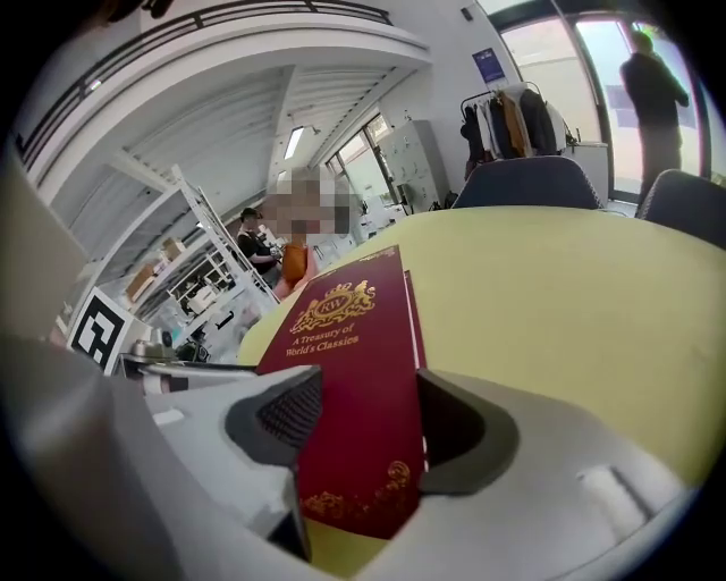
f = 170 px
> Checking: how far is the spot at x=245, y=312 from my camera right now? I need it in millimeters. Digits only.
1195
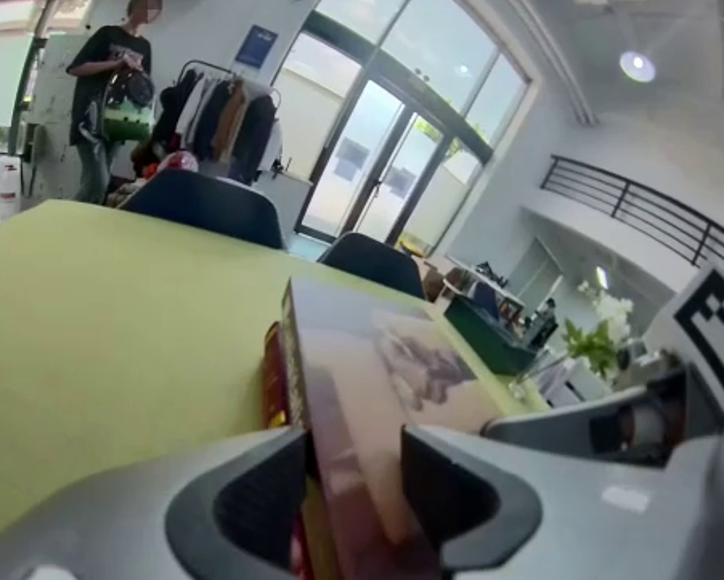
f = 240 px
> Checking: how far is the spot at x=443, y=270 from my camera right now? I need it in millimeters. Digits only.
3657
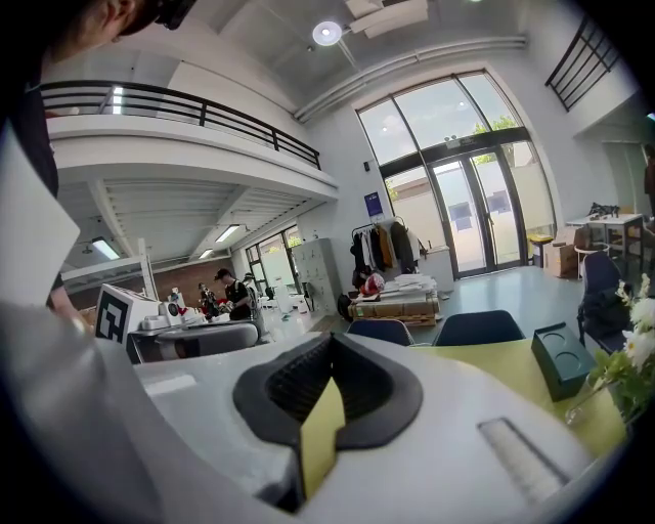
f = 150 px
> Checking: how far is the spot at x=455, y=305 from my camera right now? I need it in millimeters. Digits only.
1882
